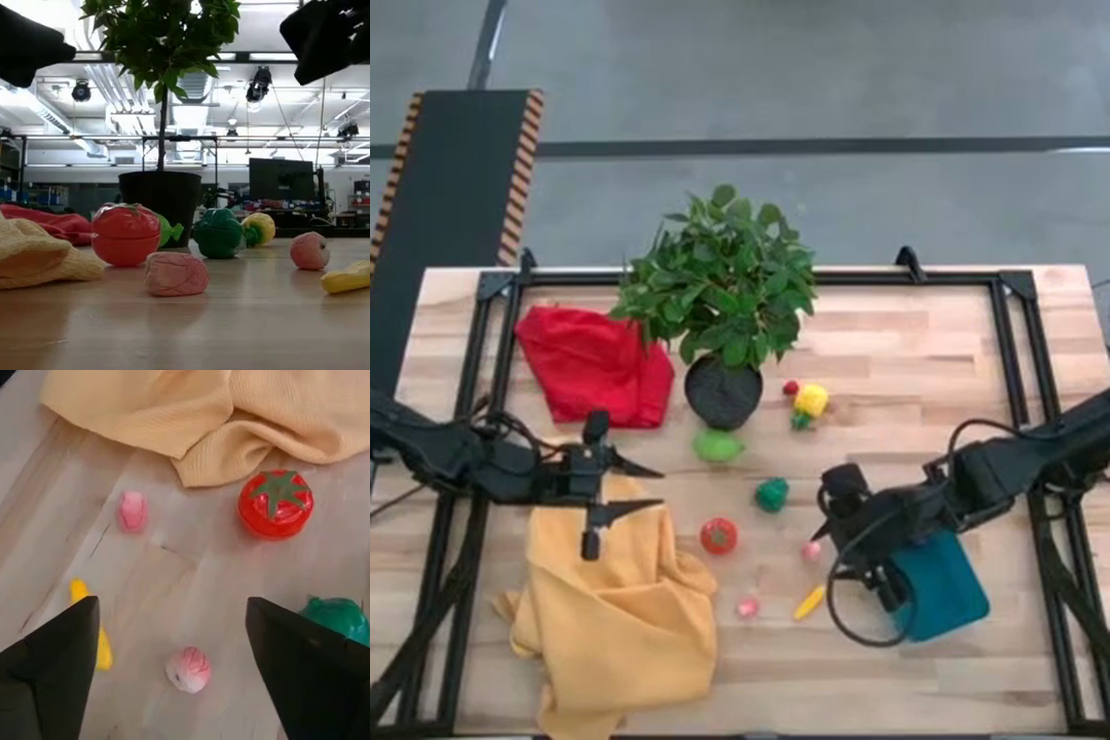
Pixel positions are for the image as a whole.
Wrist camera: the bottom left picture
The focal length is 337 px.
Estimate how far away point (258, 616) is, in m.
0.098
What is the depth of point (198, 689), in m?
0.210
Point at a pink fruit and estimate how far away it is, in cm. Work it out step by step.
Pixel: (190, 669)
Edge pixels: (174, 684), (205, 653)
Size in the image = sqrt((205 - 174)**2 + (684 - 653)**2) = 44 px
Actual size ~ 2.9 cm
Depth = focal length * actual size / size in the image = 337 * 2.9 / 44 = 22.2 cm
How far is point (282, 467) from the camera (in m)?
0.312
